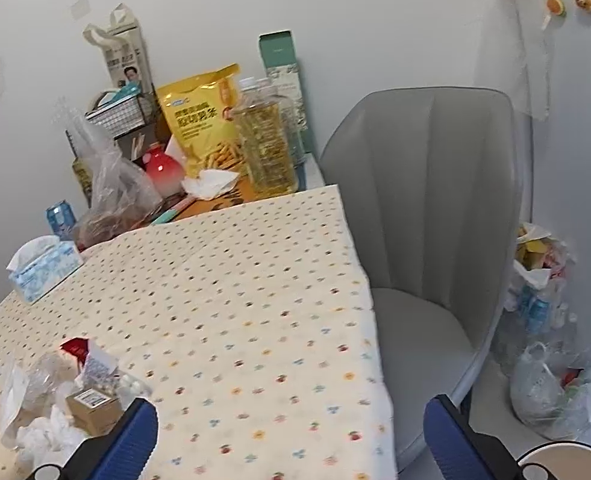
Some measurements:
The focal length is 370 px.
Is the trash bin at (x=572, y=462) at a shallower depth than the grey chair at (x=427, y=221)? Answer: Yes.
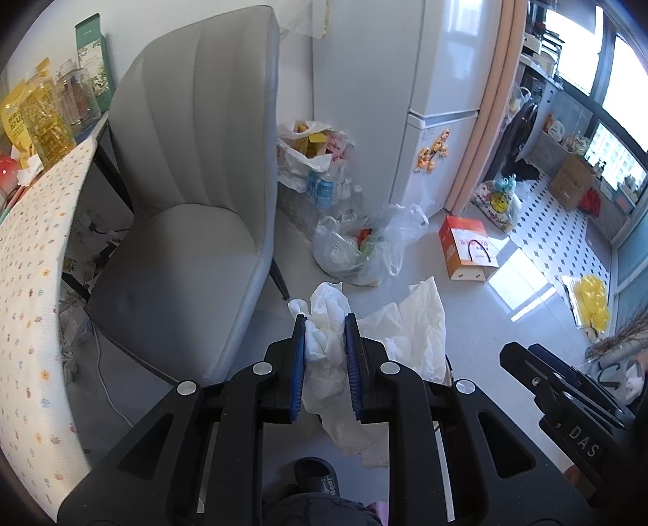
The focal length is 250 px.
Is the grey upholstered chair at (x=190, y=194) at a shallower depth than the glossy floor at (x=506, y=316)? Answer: Yes.
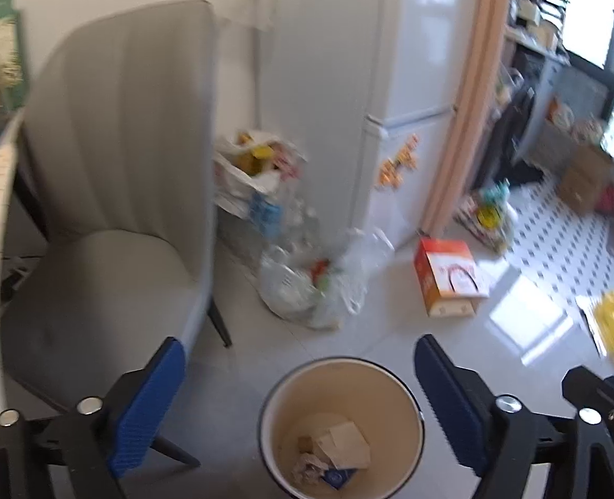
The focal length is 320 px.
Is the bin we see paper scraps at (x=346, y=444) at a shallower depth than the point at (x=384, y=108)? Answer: Yes.
